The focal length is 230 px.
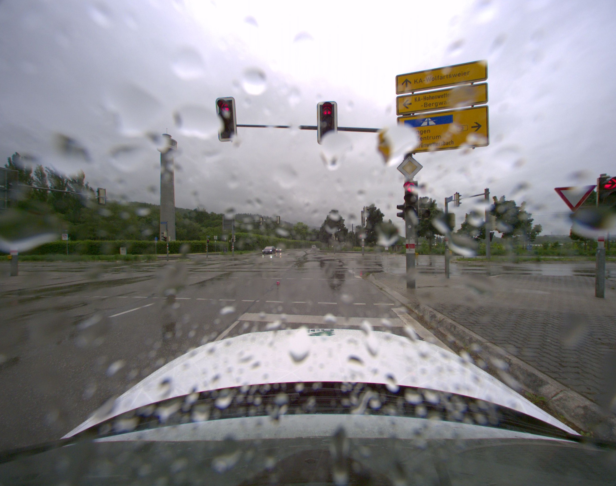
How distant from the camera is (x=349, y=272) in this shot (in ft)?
39.9

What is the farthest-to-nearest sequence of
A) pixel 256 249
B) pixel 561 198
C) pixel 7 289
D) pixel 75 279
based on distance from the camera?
pixel 256 249 → pixel 75 279 → pixel 7 289 → pixel 561 198

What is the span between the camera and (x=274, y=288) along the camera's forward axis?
25.6ft

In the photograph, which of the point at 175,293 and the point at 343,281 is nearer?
the point at 175,293

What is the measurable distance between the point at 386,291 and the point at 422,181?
12.3 ft

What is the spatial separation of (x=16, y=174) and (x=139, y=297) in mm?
14667

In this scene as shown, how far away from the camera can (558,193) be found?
6786 mm

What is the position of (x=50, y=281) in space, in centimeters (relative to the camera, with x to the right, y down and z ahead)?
(-1244, 187, 1097)

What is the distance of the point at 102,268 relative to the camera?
26463mm

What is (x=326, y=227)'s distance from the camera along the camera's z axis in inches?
2091

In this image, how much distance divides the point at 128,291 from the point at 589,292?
569 inches

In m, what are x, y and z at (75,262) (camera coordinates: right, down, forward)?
(-26.63, 2.34, 25.94)

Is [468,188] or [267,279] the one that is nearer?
[468,188]

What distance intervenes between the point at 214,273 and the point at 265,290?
6216 mm

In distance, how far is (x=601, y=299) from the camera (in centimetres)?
601

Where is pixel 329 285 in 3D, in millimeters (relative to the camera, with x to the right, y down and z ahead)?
(639, 1550, 8315)

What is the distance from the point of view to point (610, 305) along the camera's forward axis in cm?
551

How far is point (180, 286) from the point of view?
344 inches

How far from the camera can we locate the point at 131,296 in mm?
7014

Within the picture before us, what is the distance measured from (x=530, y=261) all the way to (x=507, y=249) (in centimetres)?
1875

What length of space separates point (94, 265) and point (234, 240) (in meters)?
17.5

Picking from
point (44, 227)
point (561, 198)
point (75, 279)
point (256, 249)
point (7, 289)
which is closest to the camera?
point (561, 198)
